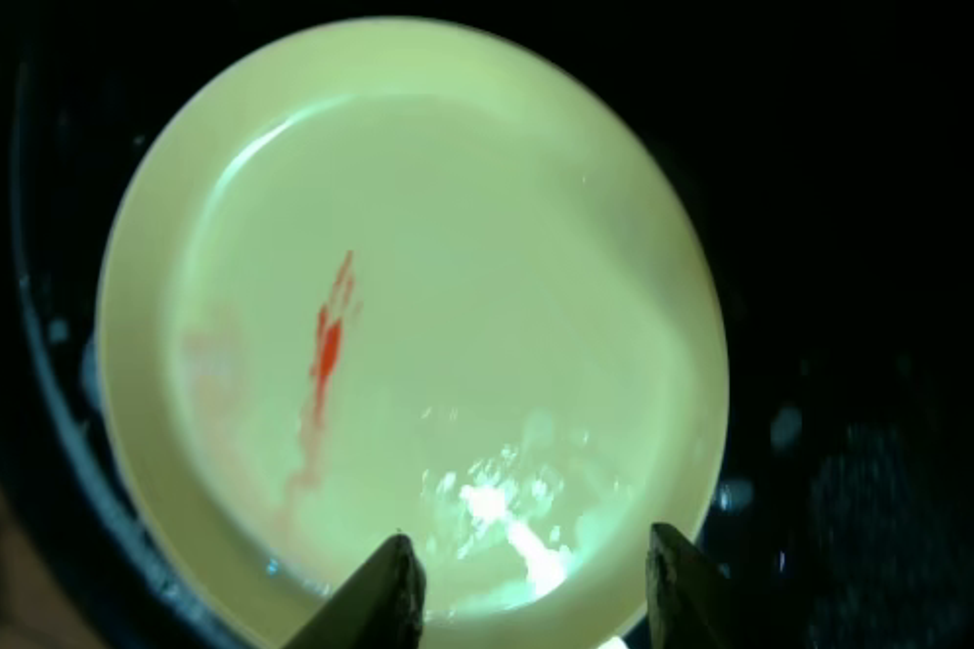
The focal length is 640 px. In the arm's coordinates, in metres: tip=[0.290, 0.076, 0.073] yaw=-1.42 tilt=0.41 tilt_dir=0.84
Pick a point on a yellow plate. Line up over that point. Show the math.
Yellow plate: at (413, 335)
Going straight down, the gripper lands at: (593, 450)
Offset right in the picture ≈ -0.051 m
Offset up in the picture ≈ 0.029 m
Picture right, in the arm's axes = (cos(yaw), sin(yaw)) = (cos(-1.42), sin(-1.42)) = (0.150, -0.989)
Picture up, in the arm's axes = (-sin(yaw), cos(yaw)) = (0.989, 0.150)
Move = offset right × picture right + offset up × picture up = -0.051 × (0.150, -0.989) + 0.029 × (0.989, 0.150) = (0.021, 0.055) m
New position = tip + move = (0.290, 0.076) + (0.021, 0.055) = (0.311, 0.131) m
Distance to move = √(0.021² + 0.055²) = 0.059 m
Lined up before the move (within 0.02 m)? 0.059 ≥ 0.02, so no
